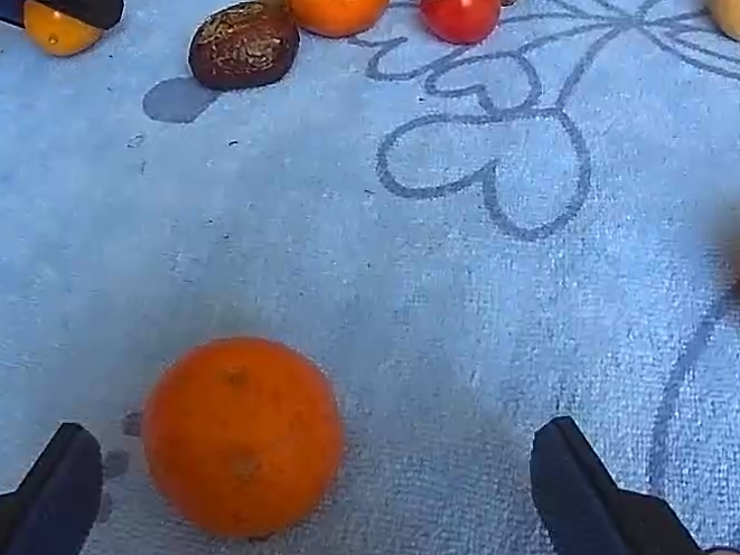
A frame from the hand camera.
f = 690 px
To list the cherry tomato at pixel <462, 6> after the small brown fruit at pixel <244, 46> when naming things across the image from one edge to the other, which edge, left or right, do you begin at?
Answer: Left
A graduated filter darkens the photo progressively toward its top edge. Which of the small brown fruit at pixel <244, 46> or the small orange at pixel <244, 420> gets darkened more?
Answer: The small brown fruit
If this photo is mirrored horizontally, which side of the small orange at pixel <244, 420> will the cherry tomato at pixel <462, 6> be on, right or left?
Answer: Left
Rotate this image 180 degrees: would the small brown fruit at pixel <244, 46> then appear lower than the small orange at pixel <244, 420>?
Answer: Yes
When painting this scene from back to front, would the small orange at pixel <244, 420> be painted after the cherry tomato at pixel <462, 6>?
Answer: Yes
